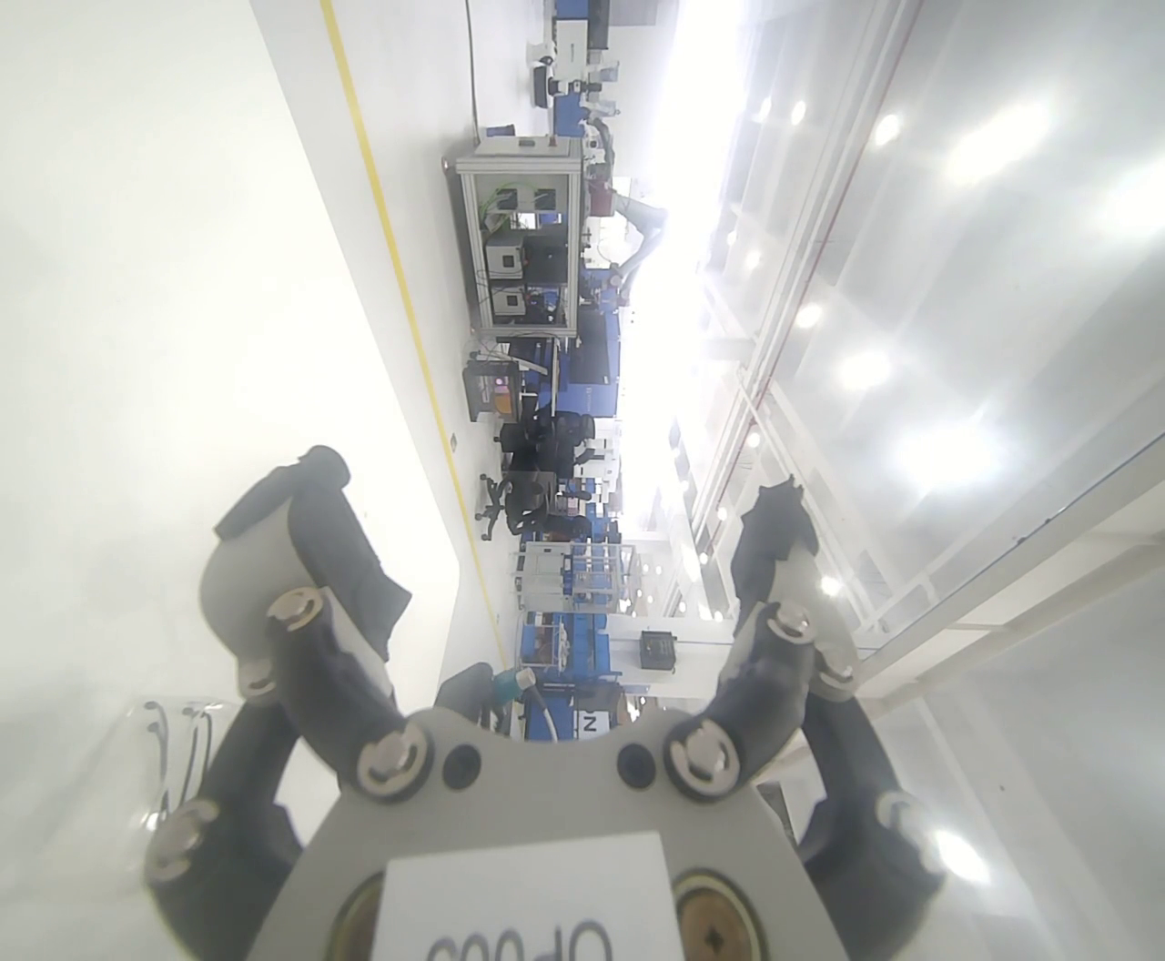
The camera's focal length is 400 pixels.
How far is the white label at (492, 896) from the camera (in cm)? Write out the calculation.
Actual span ≈ 3.8 cm
Endpoints: (382, 896), (671, 896)
Span in pixels = 671 - 382 = 289 px
Distance from the camera = focal length · actual span / span in pixels = 400 · 3.8 / 289 = 5.3 cm
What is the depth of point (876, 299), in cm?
424.7
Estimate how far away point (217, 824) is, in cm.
6.9
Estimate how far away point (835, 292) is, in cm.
478.7
